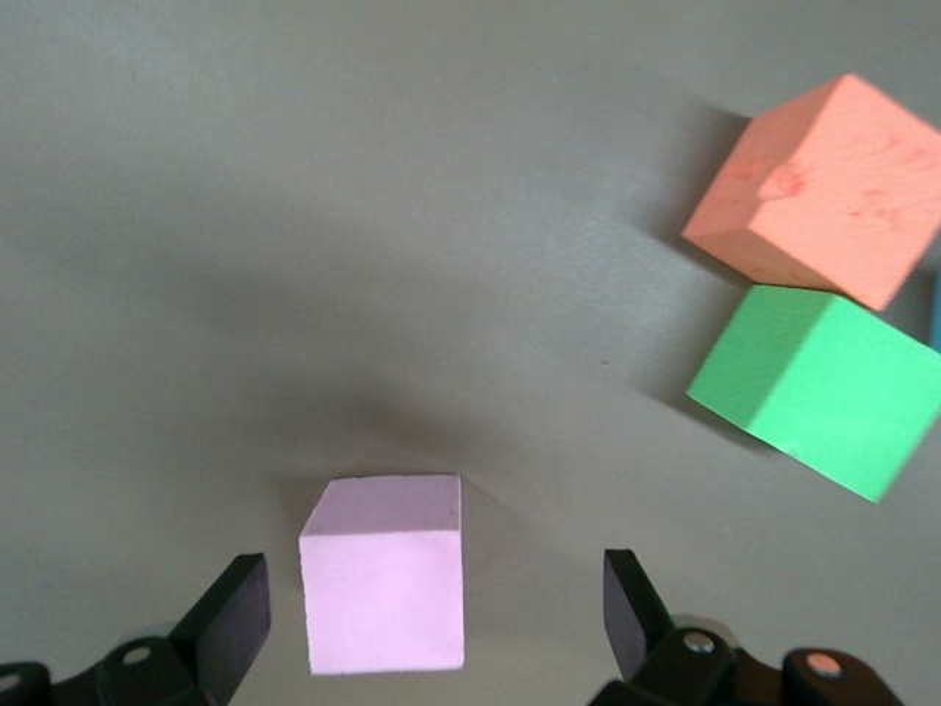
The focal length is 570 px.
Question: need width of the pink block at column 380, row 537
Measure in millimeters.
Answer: About 60 millimeters

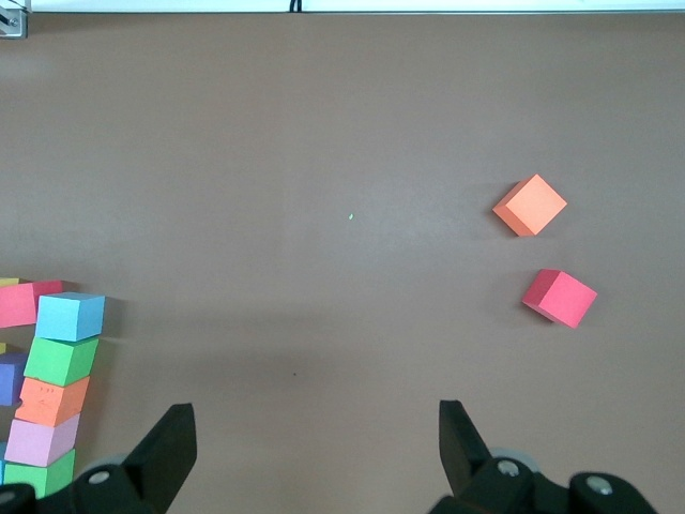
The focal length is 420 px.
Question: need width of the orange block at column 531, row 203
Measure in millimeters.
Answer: About 79 millimeters

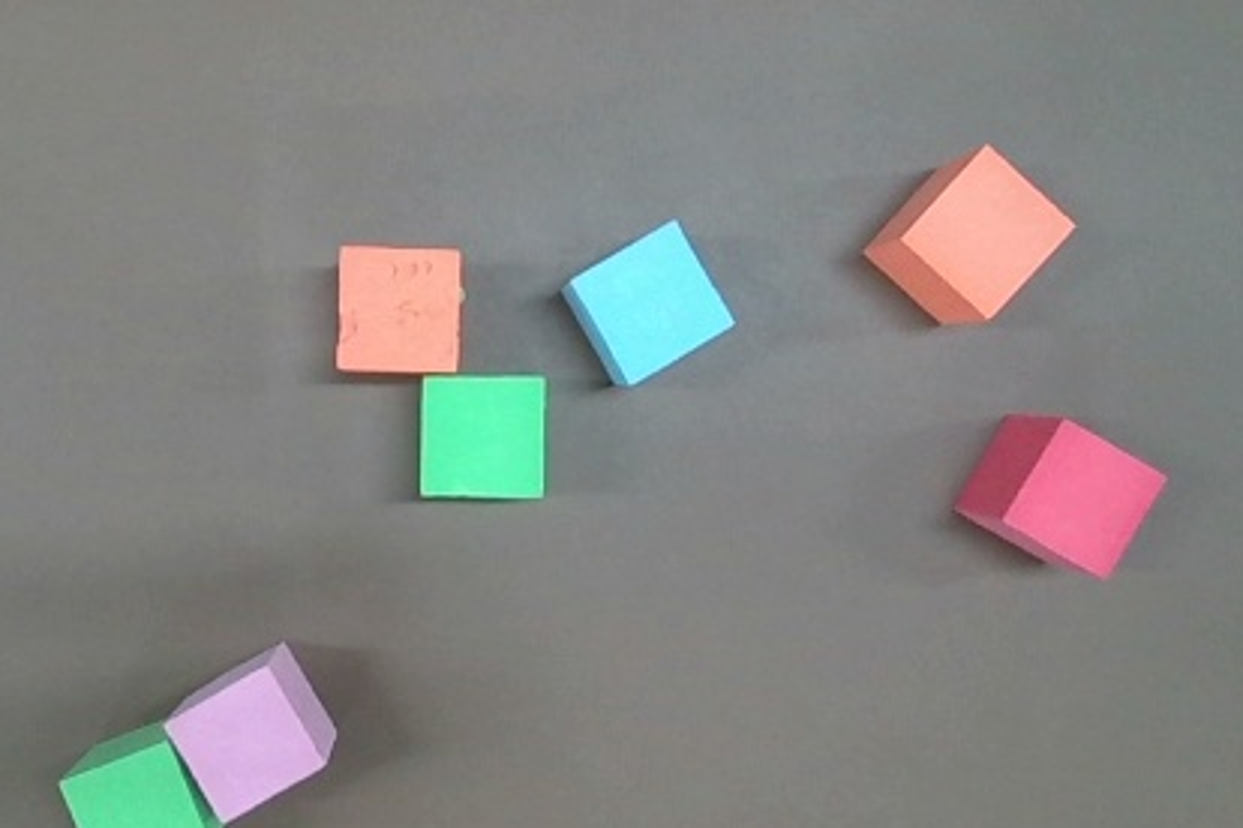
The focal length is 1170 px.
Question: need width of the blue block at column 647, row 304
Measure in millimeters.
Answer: About 64 millimeters

